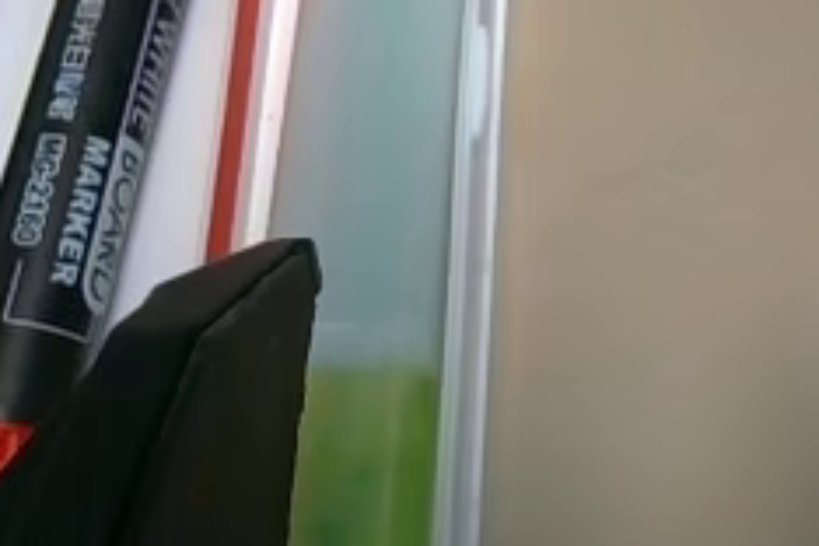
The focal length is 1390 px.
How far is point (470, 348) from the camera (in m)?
0.197
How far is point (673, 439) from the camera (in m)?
0.198
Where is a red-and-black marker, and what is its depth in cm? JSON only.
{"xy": [50, 260], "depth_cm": 19.4}
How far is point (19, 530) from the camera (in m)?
0.083
